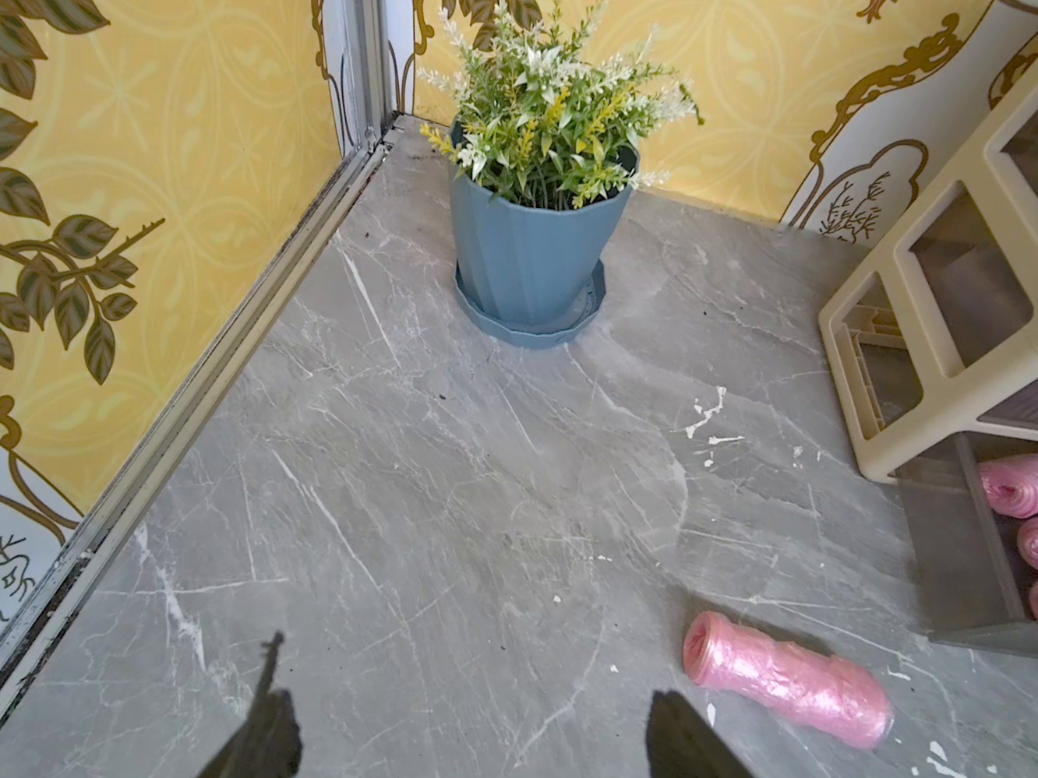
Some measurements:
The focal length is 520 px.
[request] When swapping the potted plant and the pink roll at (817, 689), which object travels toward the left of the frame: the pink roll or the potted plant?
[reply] the pink roll
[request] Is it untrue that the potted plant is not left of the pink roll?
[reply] yes
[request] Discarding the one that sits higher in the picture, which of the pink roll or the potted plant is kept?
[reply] the pink roll
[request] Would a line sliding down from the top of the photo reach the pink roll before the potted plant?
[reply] no
